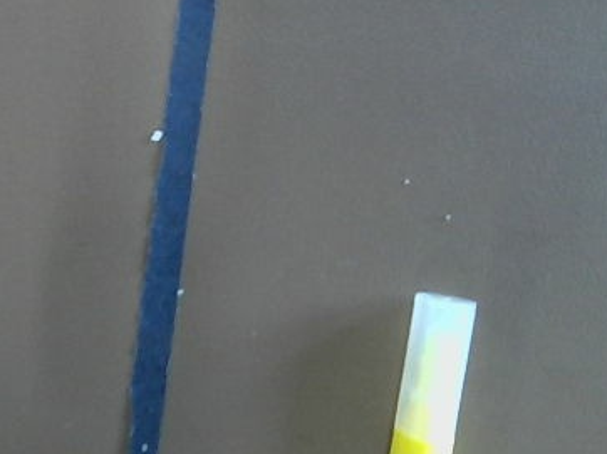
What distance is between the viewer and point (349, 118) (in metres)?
0.21

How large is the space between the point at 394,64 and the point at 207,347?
0.09 m

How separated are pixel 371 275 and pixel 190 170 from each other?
57 mm

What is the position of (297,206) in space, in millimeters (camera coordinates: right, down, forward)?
(-2, -5, 211)

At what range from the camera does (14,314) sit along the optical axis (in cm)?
21.0

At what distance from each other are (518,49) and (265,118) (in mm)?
69

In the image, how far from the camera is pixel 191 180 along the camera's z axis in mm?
210

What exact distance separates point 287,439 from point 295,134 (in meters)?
0.08

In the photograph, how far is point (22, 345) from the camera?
0.21 metres

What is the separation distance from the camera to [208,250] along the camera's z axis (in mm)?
211

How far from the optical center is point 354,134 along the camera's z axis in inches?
8.32

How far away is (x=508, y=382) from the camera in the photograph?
0.22 m

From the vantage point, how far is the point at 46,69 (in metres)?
0.21

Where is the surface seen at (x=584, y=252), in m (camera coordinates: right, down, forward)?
(0.074, 0.007, 0.215)

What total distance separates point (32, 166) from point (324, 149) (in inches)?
3.16

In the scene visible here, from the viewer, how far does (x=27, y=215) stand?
209mm

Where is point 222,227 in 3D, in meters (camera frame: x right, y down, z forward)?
(-0.022, 0.000, 0.211)

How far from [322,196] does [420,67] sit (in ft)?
0.14
